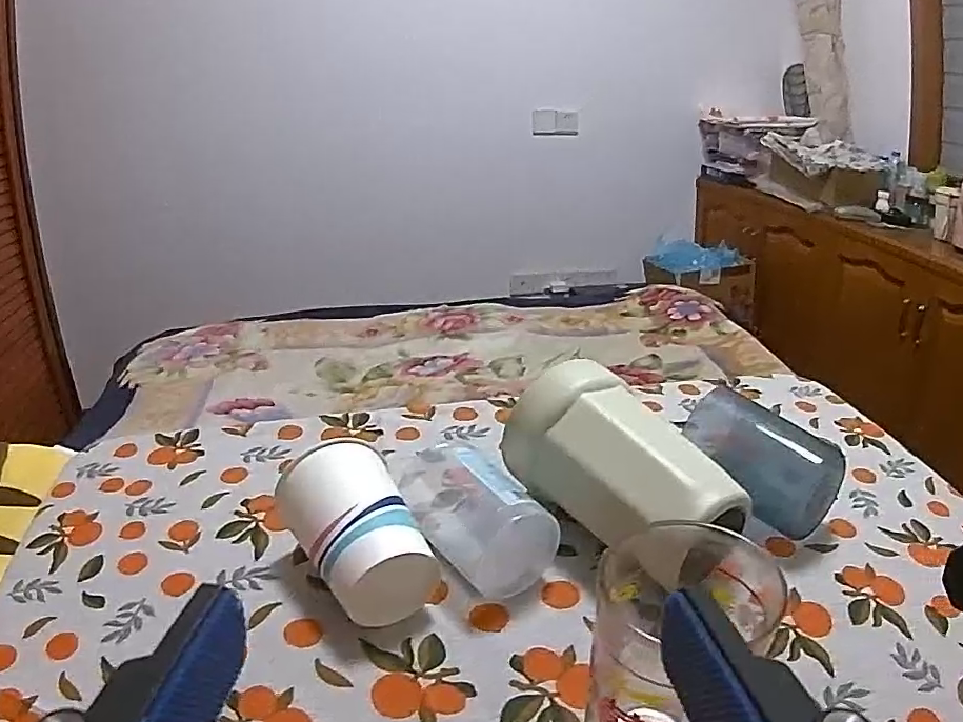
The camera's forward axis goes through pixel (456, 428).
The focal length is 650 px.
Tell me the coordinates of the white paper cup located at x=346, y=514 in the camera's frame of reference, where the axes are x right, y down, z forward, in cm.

(-5.3, 4.5, 31.3)

